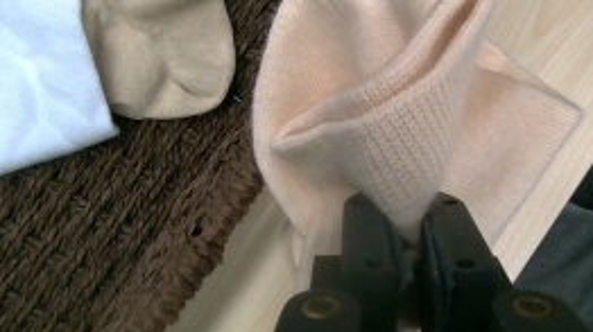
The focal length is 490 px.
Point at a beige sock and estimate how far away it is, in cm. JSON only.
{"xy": [155, 10], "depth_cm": 20.4}
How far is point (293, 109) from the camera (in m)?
0.118
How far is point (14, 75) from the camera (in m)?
0.197
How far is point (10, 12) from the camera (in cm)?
19.4
